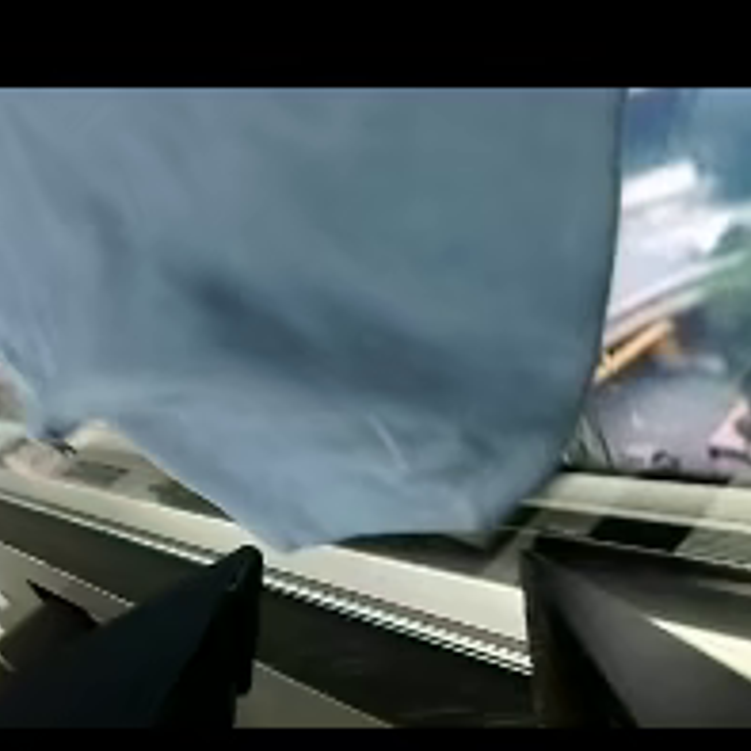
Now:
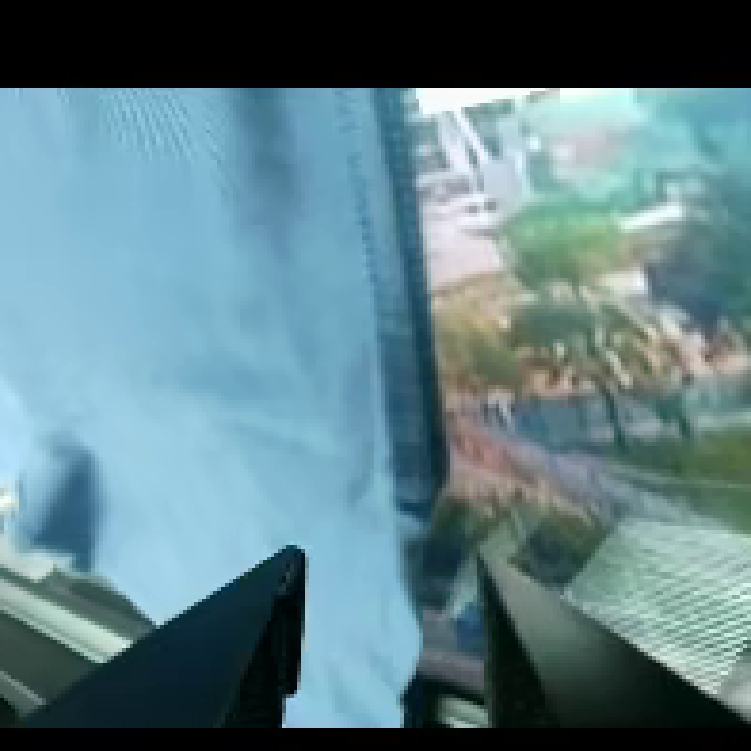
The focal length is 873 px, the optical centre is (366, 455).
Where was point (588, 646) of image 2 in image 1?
on the gripper
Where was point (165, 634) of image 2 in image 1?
on the gripper
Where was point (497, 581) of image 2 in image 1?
on the gripper
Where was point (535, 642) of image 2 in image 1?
on the gripper
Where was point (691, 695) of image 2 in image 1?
on the gripper
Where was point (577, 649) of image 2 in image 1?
on the gripper
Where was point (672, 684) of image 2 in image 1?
on the gripper
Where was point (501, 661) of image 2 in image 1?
on the gripper
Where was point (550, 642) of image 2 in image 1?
on the gripper
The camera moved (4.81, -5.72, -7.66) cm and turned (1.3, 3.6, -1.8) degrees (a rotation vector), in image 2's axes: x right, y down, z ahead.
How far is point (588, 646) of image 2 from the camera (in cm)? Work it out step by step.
Same point in image 1: it moves with the camera, so can't triangulate
Depth ≈ 12.1 cm
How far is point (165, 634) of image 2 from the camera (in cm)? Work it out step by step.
Same point in image 1: it moves with the camera, so can't triangulate
Depth ≈ 12.3 cm
